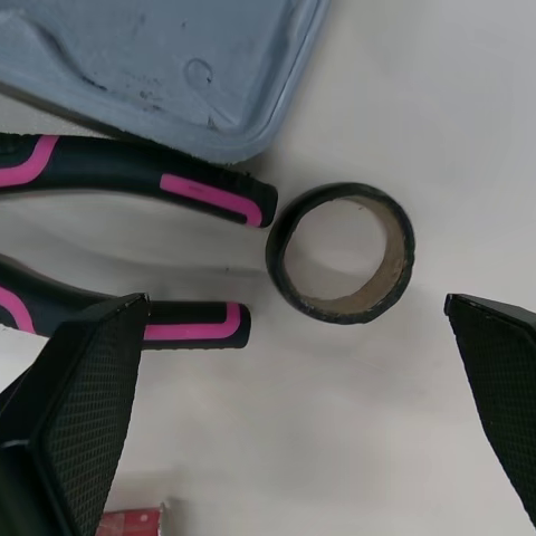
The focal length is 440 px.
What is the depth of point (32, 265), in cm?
11.9
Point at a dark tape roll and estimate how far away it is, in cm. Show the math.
Position in the image: (357, 307)
Opposite edges: (266, 254), (413, 254)
Apparent span = 413 - 266 = 147 px
True span: about 4.6 cm
Distance from the camera = focal length * true span / apparent span = 440 * 4.6 / 147 = 13.8 cm
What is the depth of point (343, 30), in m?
0.118
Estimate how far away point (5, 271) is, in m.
0.110
